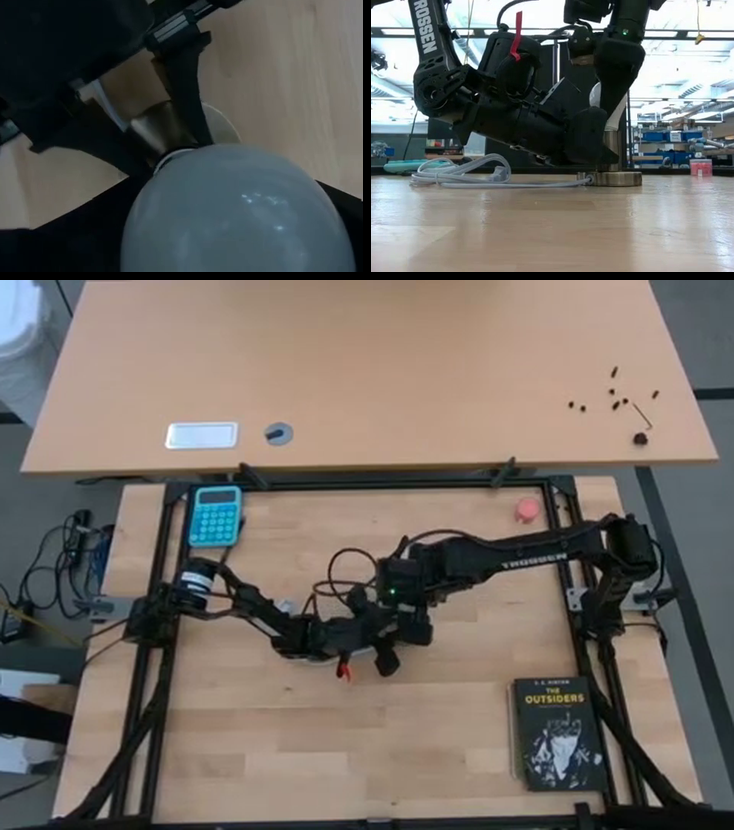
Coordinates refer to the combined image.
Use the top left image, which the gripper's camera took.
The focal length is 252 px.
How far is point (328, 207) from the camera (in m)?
0.07
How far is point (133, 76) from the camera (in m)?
0.20
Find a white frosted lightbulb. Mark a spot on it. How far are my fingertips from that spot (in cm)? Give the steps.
Where the fingertips would meet: pixel (215, 177), depth ≈ 10.9 cm
White frosted lightbulb: pixel (231, 210), depth ≈ 6.6 cm
Forward = object depth − fingertip depth = 6.6 − 10.9 = -4.3 cm
Right of the fingertips ≈ 0.0 cm
Down from the fingertips ≈ 0.2 cm
Distance = √(forward² + right² + down²) = √((-4.3)² + 0.0² + 0.2²) = 4.3 cm
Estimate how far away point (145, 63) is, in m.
0.20
